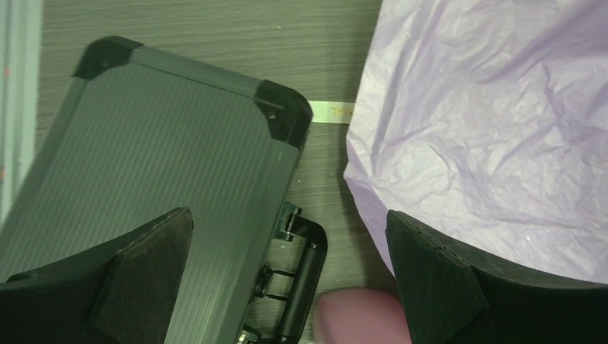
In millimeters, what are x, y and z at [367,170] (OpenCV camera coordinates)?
(67, -1, 356)

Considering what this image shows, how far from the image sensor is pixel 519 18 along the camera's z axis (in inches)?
12.62

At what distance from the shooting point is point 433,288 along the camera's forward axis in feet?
0.332

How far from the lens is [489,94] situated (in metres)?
0.368

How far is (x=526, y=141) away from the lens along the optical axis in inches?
15.00

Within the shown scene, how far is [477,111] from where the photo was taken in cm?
37.3

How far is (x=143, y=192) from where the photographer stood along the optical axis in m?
0.259

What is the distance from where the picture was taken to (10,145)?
0.375 meters

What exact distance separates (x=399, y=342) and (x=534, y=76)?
314 millimetres

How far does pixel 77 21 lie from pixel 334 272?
41.9 centimetres

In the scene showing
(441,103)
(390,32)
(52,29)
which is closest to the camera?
(390,32)

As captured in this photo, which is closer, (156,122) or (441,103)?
(156,122)

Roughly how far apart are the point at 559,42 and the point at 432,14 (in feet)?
0.470

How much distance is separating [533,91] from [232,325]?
38.7 centimetres

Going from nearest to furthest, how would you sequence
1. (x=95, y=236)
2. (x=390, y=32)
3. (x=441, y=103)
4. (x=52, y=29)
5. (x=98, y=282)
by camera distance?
(x=98, y=282), (x=95, y=236), (x=390, y=32), (x=441, y=103), (x=52, y=29)

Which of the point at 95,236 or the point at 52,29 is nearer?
the point at 95,236

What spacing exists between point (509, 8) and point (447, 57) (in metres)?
0.069

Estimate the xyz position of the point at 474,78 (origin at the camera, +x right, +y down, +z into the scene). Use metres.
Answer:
(0.174, -0.096, 0.347)

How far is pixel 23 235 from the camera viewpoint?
25.0cm

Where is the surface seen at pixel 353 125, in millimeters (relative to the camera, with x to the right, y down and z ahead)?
(50, -48, 344)

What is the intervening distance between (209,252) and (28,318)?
8.01 inches

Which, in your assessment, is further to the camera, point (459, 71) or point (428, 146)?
point (428, 146)

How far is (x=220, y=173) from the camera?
10.42 inches
